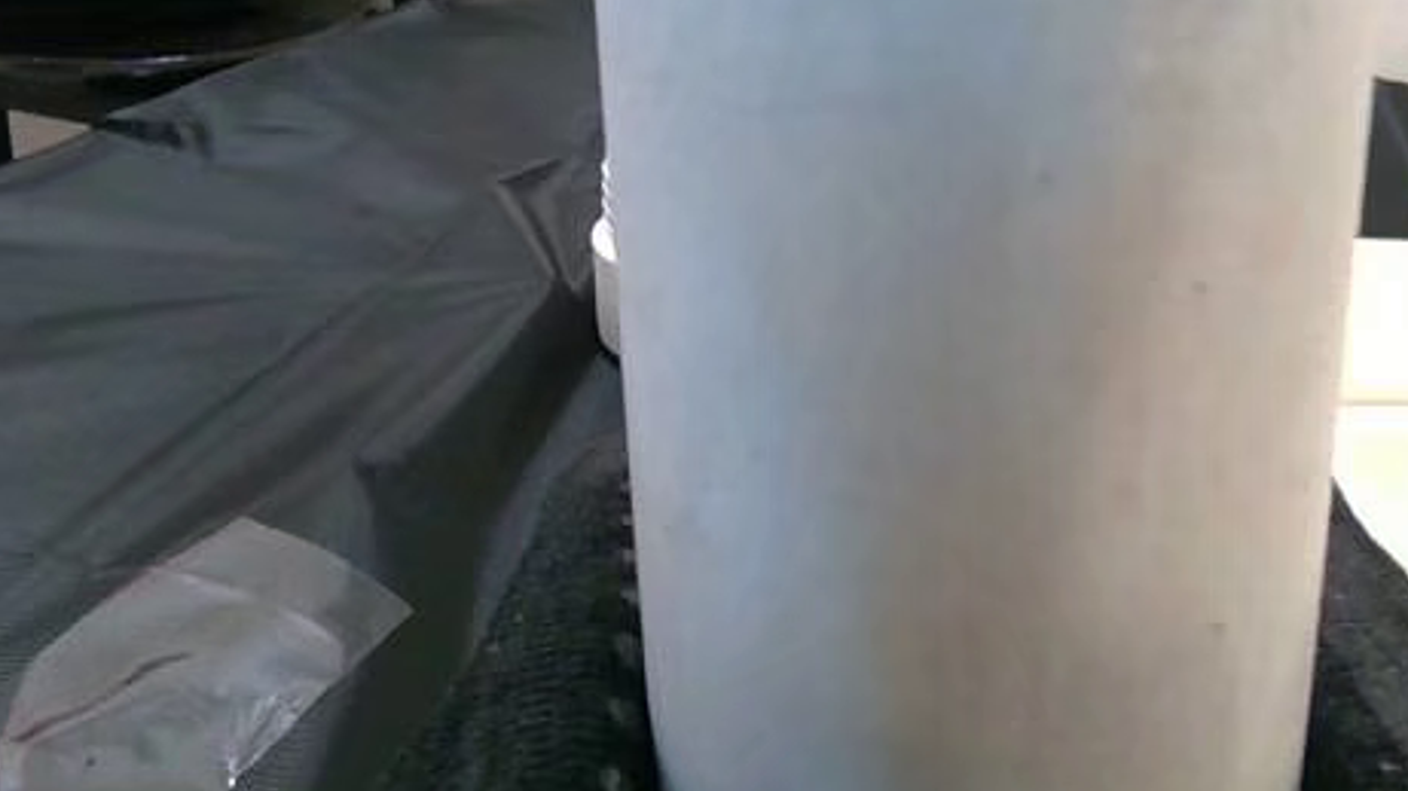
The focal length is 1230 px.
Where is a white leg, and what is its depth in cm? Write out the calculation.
Pixel: (988, 450)
Edge pixels: (633, 476), (1330, 476)
Size in the image = 1330 - 633 = 697 px
True size: about 3.2 cm
Depth = focal length * true size / size in the image = 1230 * 3.2 / 697 = 5.6 cm
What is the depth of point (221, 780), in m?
0.208
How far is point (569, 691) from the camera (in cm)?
6.2
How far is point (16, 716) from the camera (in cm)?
21.3
